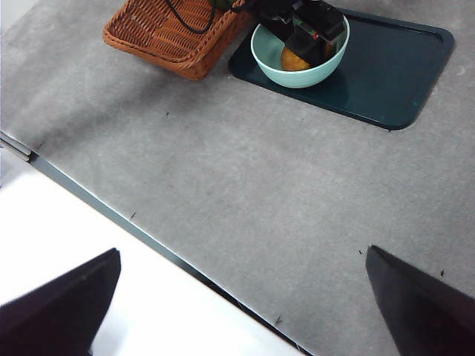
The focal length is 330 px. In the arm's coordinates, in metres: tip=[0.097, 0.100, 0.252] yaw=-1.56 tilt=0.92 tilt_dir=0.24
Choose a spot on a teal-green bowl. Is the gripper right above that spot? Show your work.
Teal-green bowl: pixel (297, 76)
Where the gripper would land: (313, 326)
Offset right in the image ≈ 0.014 m, ignoring height (the point only appears left of the landing spot because of the viewpoint)
Offset up in the image ≈ 0.265 m
Image right, in the arm's axes = (cos(yaw), sin(yaw)) = (cos(-1.56), sin(-1.56)) = (0.011, -1.000)
Image up, in the arm's axes = (-sin(yaw), cos(yaw)) = (1.000, 0.011)
Move = offset right × image right + offset up × image up = 0.014 × (0.011, -1.000) + 0.265 × (1.000, 0.011) = (0.265, -0.011) m
Goal = tip + move = (0.097, 0.100) + (0.265, -0.011) = (0.362, 0.089) m
Distance to move = √(0.265² + (-0.011)²) = 0.265 m
Lined up (within 0.02 m)? 0.265 ≥ 0.02, so no
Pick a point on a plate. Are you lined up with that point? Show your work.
Plate: pixel (401, 74)
Where the gripper would land: (313, 326)
Offset right in the image ≈ 0.136 m
Offset up in the image ≈ 0.282 m
Image right, in the arm's axes = (cos(yaw), sin(yaw)) = (cos(-1.56), sin(-1.56)) = (0.011, -1.000)
Image up, in the arm's axes = (-sin(yaw), cos(yaw)) = (1.000, 0.011)
Move = offset right × image right + offset up × image up = 0.136 × (0.011, -1.000) + 0.282 × (1.000, 0.011) = (0.283, -0.133) m
Goal = tip + move = (0.097, 0.100) + (0.283, -0.133) = (0.380, -0.033) m
Distance to move = √(0.283² + (-0.133)²) = 0.313 m
Lined up (within 0.02 m)? 0.313 ≥ 0.02, so no
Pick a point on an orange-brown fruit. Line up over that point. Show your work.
Orange-brown fruit: pixel (291, 60)
Where the gripper would land: (313, 326)
Offset right in the image ≈ 0.008 m, ignoring height (the point only appears left of the landing spot because of the viewpoint)
Offset up in the image ≈ 0.298 m
Image right, in the arm's axes = (cos(yaw), sin(yaw)) = (cos(-1.56), sin(-1.56)) = (0.011, -1.000)
Image up, in the arm's axes = (-sin(yaw), cos(yaw)) = (1.000, 0.011)
Move = offset right × image right + offset up × image up = 0.008 × (0.011, -1.000) + 0.298 × (1.000, 0.011) = (0.298, -0.005) m
Goal = tip + move = (0.097, 0.100) + (0.298, -0.005) = (0.395, 0.095) m
Distance to move = √(0.298² + (-0.005)²) = 0.298 m
Lined up before the move (within 0.02 m)? 0.298 ≥ 0.02, so no
